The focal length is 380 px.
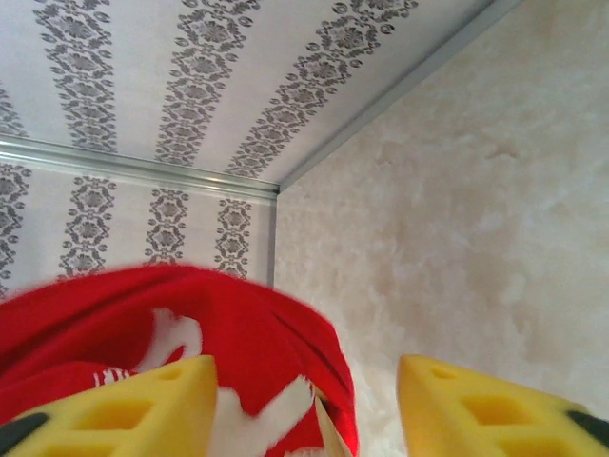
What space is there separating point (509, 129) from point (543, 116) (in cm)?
2.7

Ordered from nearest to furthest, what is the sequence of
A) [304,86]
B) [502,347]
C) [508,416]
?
[508,416] → [502,347] → [304,86]

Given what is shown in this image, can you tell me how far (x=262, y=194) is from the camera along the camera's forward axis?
2.662ft

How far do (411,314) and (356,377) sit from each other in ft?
0.398

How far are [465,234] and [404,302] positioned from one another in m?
0.096

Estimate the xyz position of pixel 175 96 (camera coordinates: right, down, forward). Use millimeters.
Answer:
(-177, -186, 511)

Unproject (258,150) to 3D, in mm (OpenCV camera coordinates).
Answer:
(-82, -144, 662)

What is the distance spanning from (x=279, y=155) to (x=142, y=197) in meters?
0.281

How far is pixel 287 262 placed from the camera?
0.670m

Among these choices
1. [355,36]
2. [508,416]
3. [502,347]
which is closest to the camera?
[508,416]

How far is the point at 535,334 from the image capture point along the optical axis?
0.247 meters

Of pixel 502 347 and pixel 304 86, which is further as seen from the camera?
pixel 304 86

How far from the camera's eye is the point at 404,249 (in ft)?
1.244

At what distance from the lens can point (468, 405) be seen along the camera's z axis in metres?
0.069

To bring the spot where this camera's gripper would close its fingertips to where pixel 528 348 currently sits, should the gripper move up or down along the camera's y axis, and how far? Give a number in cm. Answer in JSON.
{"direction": "down", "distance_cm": 4.3}

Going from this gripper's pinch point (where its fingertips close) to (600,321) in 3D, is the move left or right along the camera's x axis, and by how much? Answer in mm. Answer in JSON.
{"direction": "right", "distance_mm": 170}

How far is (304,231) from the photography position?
2.013 feet

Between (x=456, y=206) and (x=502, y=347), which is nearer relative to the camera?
(x=502, y=347)

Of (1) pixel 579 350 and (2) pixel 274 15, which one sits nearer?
(1) pixel 579 350

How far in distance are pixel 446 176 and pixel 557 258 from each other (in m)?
0.124

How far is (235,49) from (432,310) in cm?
34.6

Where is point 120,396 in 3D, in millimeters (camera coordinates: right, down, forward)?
(-35, 31, 70)

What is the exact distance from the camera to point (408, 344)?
0.359 m

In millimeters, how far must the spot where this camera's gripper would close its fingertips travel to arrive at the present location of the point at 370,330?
341

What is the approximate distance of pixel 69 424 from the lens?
61mm

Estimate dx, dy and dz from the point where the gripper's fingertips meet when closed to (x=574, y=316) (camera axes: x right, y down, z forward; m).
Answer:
(0.164, 0.016, 0.133)

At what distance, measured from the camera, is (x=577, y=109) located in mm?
239
